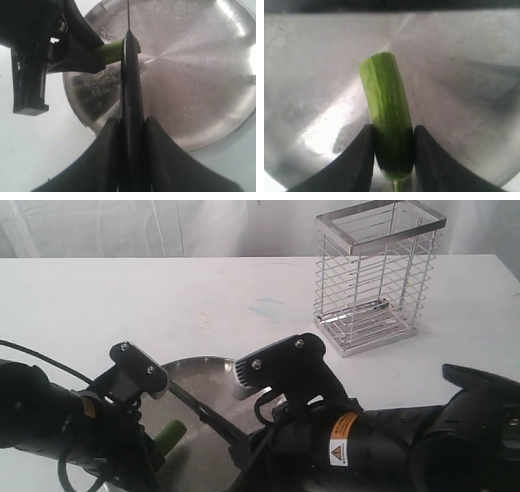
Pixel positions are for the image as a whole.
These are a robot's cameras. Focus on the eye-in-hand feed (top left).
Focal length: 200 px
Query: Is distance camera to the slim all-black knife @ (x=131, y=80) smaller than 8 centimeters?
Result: No.
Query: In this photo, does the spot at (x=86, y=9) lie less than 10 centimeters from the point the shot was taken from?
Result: No.
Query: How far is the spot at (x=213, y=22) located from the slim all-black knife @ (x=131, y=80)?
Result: Roughly 21.1 centimeters.
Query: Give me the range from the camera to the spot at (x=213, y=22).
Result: Roughly 27.6 centimeters.
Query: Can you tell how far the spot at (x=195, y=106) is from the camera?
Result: Roughly 23.2 centimeters.
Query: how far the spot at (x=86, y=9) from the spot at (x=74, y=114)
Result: Roughly 18.4 centimeters.
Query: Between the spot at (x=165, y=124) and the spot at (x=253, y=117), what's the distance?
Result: Roughly 9.6 centimeters.
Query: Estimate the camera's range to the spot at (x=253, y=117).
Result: Roughly 22.0 centimeters.
